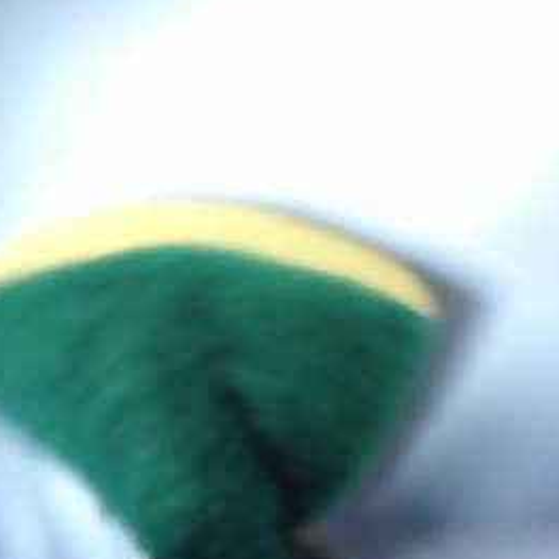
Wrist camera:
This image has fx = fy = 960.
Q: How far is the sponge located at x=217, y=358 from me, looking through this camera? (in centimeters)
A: 14.7
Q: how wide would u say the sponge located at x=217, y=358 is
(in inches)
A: 2.6
